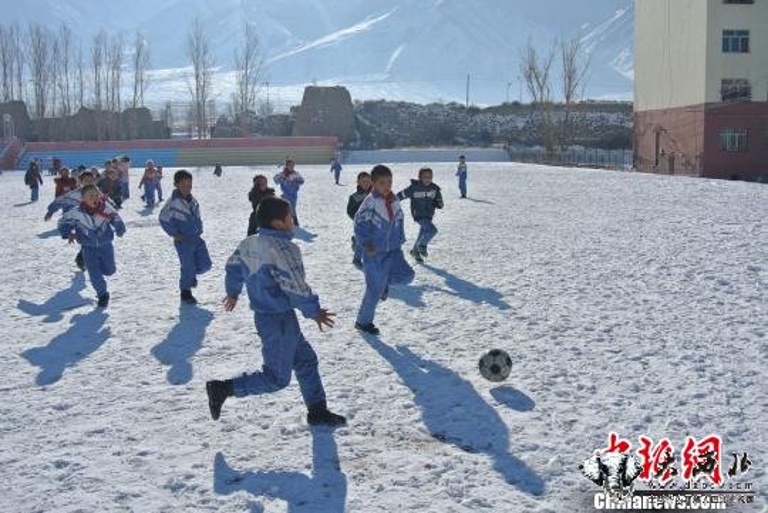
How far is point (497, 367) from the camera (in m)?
6.141
